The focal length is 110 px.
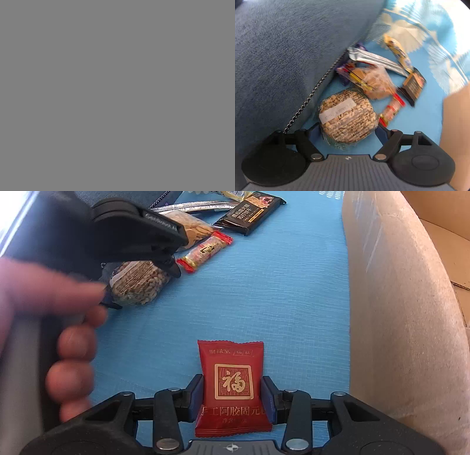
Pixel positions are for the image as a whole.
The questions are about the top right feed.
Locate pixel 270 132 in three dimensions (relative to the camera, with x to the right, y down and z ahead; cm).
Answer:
(-7.5, 3.2, 8.0)

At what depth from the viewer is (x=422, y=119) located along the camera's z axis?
202mm

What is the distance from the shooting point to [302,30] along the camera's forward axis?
7.2 centimetres

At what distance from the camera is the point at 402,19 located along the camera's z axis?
0.799 ft

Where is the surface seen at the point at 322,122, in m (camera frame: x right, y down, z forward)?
(-0.032, 0.029, 0.127)

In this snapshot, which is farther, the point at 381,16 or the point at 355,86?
the point at 381,16

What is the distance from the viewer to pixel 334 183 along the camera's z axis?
4.0cm

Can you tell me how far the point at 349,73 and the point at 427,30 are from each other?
31.3cm

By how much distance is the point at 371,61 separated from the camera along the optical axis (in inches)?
7.83

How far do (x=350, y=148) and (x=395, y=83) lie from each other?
16.4 cm

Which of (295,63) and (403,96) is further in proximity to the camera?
(403,96)

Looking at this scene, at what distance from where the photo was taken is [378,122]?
13.9cm

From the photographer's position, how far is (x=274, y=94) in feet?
0.234

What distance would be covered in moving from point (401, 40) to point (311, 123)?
0.302 meters

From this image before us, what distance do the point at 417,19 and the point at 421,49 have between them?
10.4cm

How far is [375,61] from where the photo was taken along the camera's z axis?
0.668 ft

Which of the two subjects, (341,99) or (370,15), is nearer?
(341,99)
